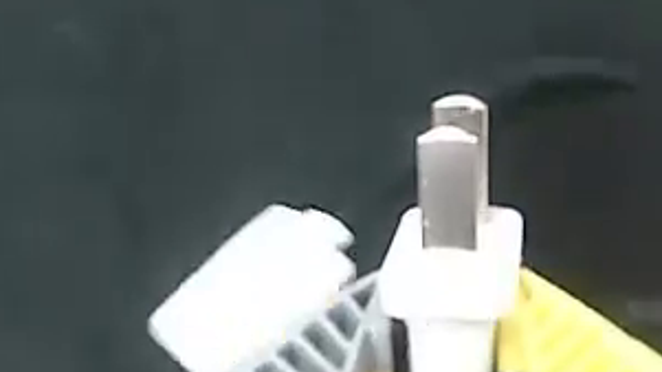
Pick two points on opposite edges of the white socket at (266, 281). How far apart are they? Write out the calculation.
Actual size ≈ 6.3 cm
Edges: (175, 360), (338, 220)
Apparent size = √((338 − 175)² + (360 − 220)²) = 215 px
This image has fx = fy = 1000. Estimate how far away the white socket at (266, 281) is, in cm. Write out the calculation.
Distance = focal length × actual size / apparent size = 1000 × 6.3 / 215 = 29.3 cm
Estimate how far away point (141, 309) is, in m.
0.288
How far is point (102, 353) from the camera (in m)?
0.281
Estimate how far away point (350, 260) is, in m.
0.311
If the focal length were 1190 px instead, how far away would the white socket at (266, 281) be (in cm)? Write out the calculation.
Distance = focal length × actual size / apparent size = 1190 × 6.3 / 215 = 34.9 cm
